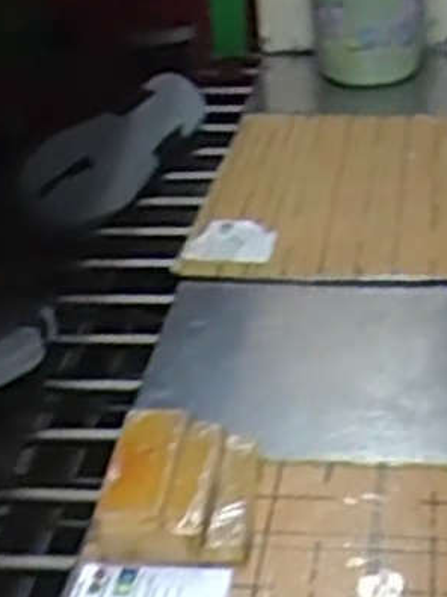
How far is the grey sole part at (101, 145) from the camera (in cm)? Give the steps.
Endpoints: (24, 208), (205, 103)
Real size ≈ 23.3 cm
Apparent size = √((205 − 24)² + (208 − 103)²) = 209 px
Focal length ≈ 1060 px
Depth = focal length × real size ÷ apparent size = 1060 × 23.3 ÷ 209 = 118.2 cm
